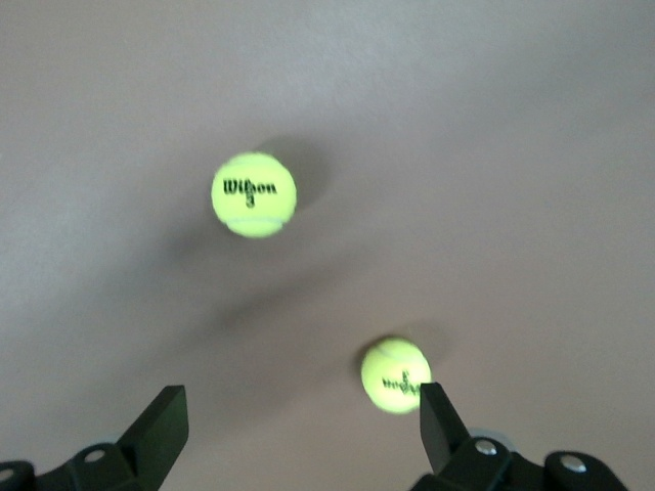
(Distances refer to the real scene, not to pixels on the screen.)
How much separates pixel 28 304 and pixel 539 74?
0.525 metres

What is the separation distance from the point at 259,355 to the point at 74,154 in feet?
0.842

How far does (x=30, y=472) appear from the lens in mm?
100

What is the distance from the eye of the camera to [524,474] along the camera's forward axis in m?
0.100

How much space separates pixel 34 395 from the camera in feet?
1.355

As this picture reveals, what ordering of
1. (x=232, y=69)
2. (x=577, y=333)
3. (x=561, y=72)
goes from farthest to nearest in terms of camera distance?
(x=577, y=333), (x=561, y=72), (x=232, y=69)

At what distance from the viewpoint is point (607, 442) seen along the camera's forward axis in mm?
499

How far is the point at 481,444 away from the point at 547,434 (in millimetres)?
480

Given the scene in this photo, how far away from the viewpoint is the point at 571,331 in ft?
1.448

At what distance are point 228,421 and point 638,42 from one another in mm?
549

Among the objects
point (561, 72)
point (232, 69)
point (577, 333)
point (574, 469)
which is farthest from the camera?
point (577, 333)

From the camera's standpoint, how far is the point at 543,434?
48.7 cm

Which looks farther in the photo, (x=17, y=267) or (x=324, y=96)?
(x=17, y=267)

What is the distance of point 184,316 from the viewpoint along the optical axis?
0.398m

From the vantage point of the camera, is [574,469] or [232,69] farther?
[232,69]

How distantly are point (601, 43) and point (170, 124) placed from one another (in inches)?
15.13

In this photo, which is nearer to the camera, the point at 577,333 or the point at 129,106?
the point at 129,106

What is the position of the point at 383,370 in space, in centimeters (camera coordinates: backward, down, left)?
(-37.7, 11.8, -5.1)

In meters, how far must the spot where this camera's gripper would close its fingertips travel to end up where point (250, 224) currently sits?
0.177

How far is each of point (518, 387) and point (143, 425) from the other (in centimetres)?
45.2

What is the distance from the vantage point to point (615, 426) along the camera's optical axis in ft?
1.614

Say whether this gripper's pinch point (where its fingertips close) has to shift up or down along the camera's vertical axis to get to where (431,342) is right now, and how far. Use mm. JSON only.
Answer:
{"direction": "down", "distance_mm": 44}

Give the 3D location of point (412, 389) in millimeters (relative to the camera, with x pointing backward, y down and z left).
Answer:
(-372, 134, -78)

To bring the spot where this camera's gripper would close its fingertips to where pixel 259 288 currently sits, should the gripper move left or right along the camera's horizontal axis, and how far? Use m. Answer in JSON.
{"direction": "left", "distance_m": 0.059}

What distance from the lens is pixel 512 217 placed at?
392mm

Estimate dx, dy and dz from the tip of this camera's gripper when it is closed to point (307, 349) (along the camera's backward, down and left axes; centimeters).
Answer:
(-25.7, 4.9, 1.3)

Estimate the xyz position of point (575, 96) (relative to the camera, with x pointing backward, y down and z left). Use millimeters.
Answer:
(-359, -138, -225)
